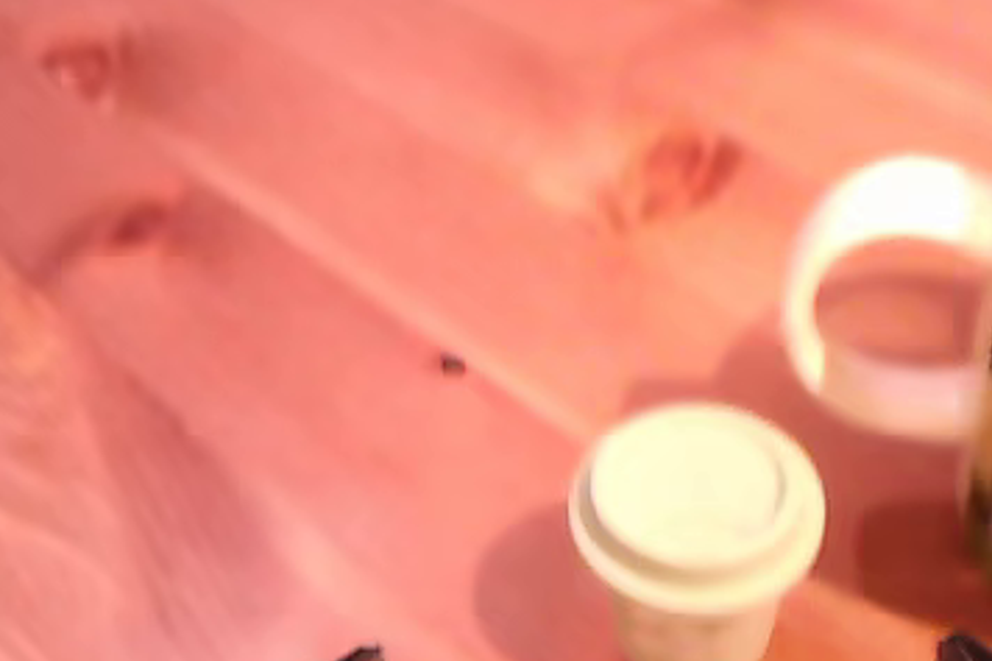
Measure the width of the coffee capsule from the image. Measure in millimeters.
=> approx. 35 mm
Tell me the distance from the viewpoint to the desk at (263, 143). Measure in millimeters.
=> approx. 305 mm
